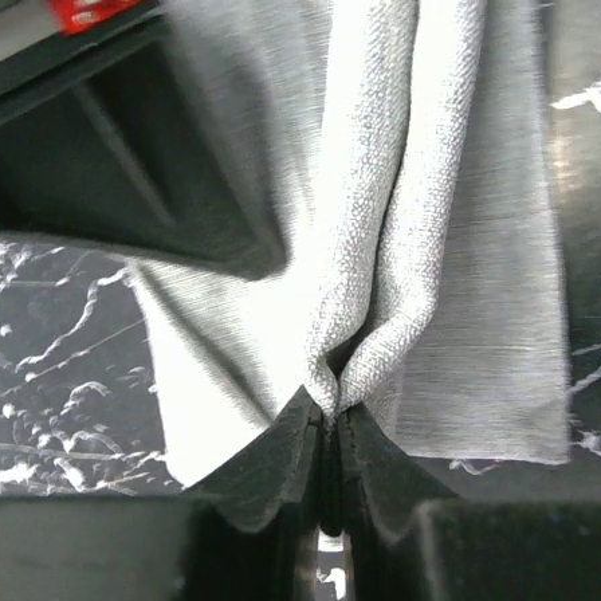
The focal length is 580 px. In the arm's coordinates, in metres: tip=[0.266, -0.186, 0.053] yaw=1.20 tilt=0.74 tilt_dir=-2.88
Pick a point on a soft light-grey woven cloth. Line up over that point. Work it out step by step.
Soft light-grey woven cloth: pixel (378, 90)
Going straight down, the gripper lands at: (392, 349)
Offset right in the picture ≈ 0.004 m
Offset up in the picture ≈ 0.075 m
Picture right, in the arm's axes = (cos(yaw), sin(yaw)) = (cos(1.20), sin(1.20)) = (0.362, 0.932)
Picture up, in the arm's axes = (-sin(yaw), cos(yaw)) = (-0.932, 0.362)
Move = offset right × picture right + offset up × picture up = 0.004 × (0.362, 0.932) + 0.075 × (-0.932, 0.362) = (-0.068, 0.031) m
New position = tip + move = (0.266, -0.186) + (-0.068, 0.031) = (0.198, -0.155) m
Length of the move = √((-0.068)² + 0.031²) = 0.075 m
Already lined up (within 0.02 m)? 0.075 ≥ 0.02, so no
